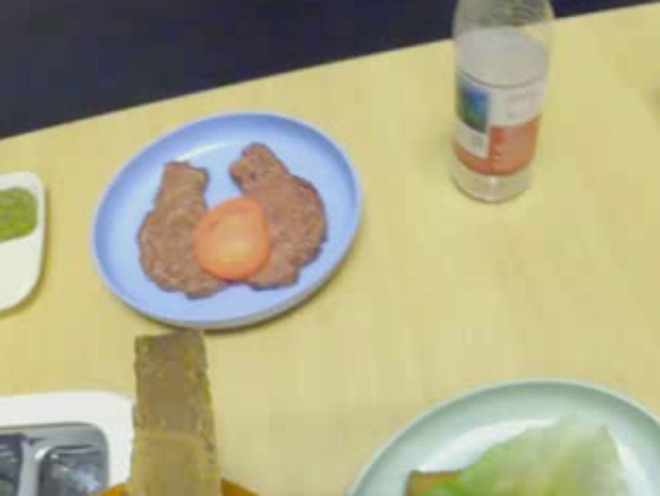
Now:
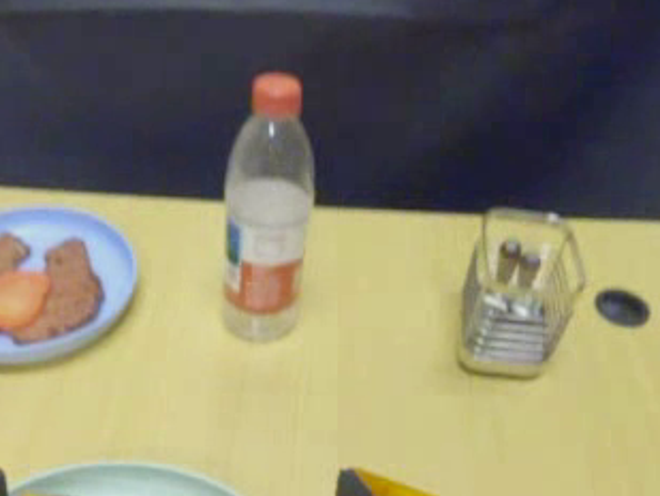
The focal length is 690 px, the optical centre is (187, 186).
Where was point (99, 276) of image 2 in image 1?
[306, 180]
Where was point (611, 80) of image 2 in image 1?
out of view
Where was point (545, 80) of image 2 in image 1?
out of view
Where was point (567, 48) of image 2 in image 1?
out of view
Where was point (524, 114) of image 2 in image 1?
out of view
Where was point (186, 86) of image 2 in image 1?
out of view
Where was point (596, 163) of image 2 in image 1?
out of view
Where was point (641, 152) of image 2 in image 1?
out of view
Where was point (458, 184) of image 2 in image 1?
out of view
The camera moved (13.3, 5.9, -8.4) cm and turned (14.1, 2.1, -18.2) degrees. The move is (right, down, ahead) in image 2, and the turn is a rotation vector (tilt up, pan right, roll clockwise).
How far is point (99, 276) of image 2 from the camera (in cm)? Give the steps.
Same point in image 1: (306, 180)
Lens distortion: too large to triangulate
Estimated depth ≈ 59.1 cm
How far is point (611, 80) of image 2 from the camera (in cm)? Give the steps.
Same point in image 1: out of view, so can't triangulate
Estimated depth ≈ 69.5 cm
